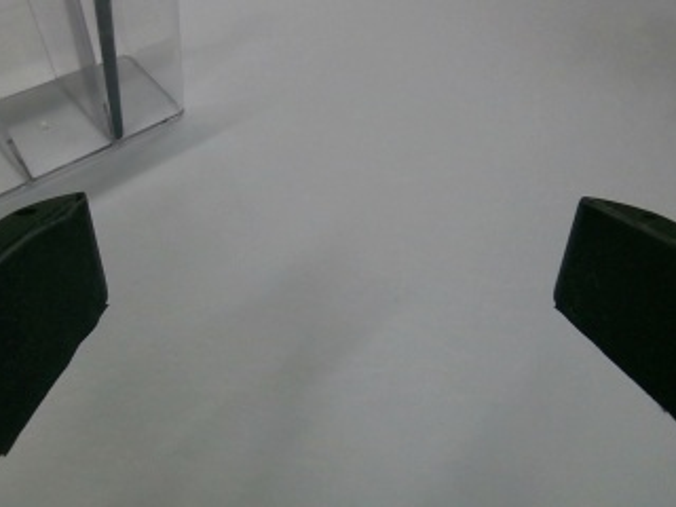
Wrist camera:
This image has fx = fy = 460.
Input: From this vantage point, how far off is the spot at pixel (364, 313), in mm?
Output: Depth: 198mm.
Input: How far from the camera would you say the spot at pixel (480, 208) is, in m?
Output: The spot at pixel (480, 208) sits about 0.245m away.
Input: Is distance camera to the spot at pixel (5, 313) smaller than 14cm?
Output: yes
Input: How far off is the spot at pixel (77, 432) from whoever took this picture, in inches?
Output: Roughly 5.8in from the viewpoint.
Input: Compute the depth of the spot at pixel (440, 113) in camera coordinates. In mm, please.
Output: Close to 280mm.
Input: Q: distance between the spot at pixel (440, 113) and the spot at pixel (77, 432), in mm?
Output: Estimated: 246mm.
